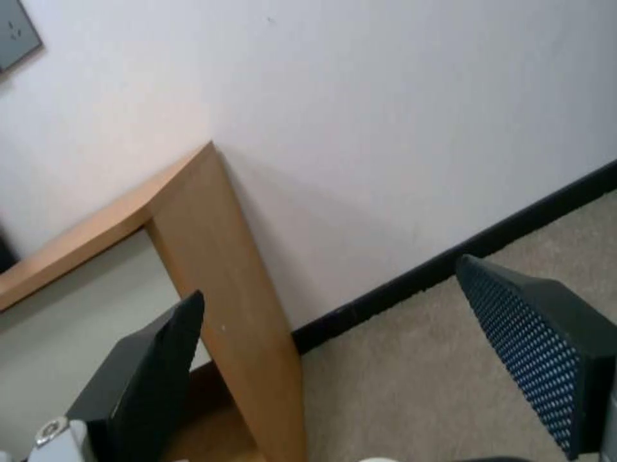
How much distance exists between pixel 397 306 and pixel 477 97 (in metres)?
0.39

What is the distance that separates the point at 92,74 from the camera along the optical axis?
582 mm

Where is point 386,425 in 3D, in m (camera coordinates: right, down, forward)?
(0.142, 0.266, 0.576)

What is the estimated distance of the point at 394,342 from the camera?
0.70 m

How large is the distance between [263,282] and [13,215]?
1.751 ft

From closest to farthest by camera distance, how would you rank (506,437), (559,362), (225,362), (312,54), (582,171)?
(559,362), (225,362), (506,437), (312,54), (582,171)

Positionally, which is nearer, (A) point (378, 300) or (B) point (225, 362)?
(B) point (225, 362)

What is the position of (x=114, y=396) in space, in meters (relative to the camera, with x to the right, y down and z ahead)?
(-0.048, 0.030, 0.076)

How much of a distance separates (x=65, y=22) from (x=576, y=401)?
76.5cm

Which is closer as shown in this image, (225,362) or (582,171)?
(225,362)

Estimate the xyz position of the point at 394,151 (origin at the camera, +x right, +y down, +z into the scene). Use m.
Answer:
(0.179, -0.131, 0.659)

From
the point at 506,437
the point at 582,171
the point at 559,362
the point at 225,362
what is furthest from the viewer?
the point at 582,171

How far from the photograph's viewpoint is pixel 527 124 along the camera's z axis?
0.66 m

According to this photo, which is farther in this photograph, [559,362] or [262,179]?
[262,179]

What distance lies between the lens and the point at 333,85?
61.3cm

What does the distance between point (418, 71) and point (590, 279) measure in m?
0.45

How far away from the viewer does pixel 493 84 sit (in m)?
0.63

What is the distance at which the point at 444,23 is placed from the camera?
0.59 metres

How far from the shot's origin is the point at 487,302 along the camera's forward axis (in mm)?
105

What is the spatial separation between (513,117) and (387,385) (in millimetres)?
496

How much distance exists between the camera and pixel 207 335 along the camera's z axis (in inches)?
15.12

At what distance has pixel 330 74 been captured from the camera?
60.7 cm

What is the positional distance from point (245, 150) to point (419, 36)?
37.7 cm
